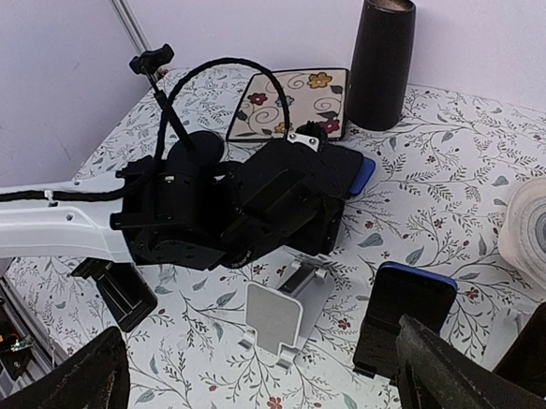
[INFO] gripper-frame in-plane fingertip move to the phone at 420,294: Right: 13.1 cm, down: 9.0 cm
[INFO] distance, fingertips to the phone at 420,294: 18.9 cm
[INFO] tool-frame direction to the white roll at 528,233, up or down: Down
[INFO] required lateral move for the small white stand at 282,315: Right
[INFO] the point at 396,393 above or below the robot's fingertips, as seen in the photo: Below
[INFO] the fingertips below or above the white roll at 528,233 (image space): Below
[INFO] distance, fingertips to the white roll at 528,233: 41.7 cm
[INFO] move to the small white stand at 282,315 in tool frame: Right: 2.4 cm, down: 15.8 cm, forward: 15.0 cm
